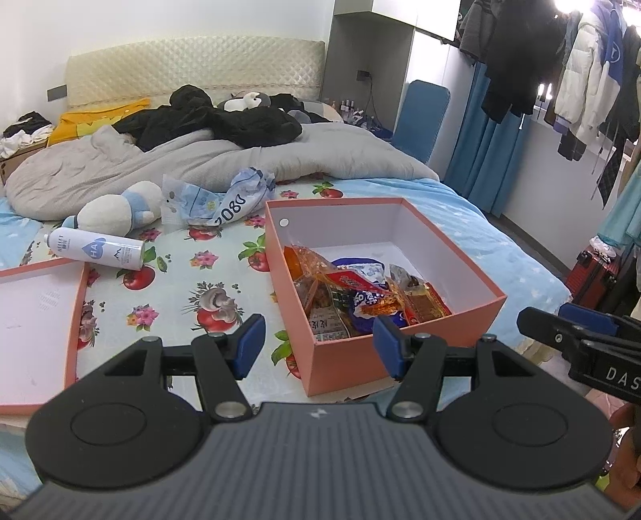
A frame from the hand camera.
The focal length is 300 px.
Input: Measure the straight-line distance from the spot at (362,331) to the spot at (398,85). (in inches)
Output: 75.1
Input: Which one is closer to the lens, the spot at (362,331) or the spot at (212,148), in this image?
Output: spot at (362,331)
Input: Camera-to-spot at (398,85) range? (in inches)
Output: 70.0
